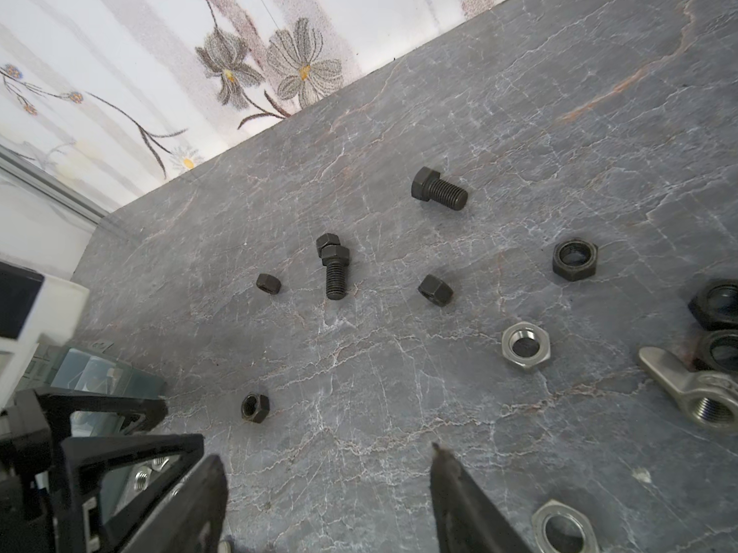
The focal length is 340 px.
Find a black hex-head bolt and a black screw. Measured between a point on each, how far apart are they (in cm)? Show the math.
Black hex-head bolt: at (429, 189), depth ~ 26.7 cm
Black screw: at (335, 256), depth ~ 28.2 cm
Gap in the image plane ~ 8.7 cm
Depth gap = 28.2 - 26.7 = 1.5 cm
Distance = sqrt(gap in the image plane**2 + depth gap**2) = sqrt(8.7**2 + 1.5**2) = 8.8 cm
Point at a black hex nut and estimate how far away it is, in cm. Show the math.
Pixel: (575, 253)
Opposite edges: (573, 281), (576, 238)
Size in pixels = sqrt((576 - 573)**2 + (281 - 238)**2) = 43 px
True size ~ 2.4 cm
Depth = focal length * true size / size in pixels = 340 * 2.4 / 43 = 19.0 cm
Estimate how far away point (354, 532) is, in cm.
20.5
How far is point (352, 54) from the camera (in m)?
0.438
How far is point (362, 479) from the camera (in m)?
0.216
